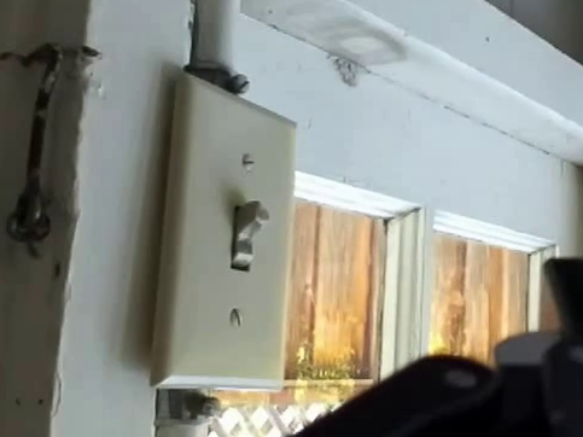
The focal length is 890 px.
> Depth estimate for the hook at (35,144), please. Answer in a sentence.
It's about 307 mm away.
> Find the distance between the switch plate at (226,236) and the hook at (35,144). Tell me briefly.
Estimated: 74 mm.
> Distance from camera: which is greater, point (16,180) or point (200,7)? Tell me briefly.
Looks like point (200,7).
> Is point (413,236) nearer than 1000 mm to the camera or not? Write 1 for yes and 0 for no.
1
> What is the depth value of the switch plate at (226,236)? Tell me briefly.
Estimated at 338 mm.
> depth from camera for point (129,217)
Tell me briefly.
Roughly 317 mm from the viewpoint.
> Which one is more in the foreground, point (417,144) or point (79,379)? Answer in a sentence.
I'd say point (79,379).
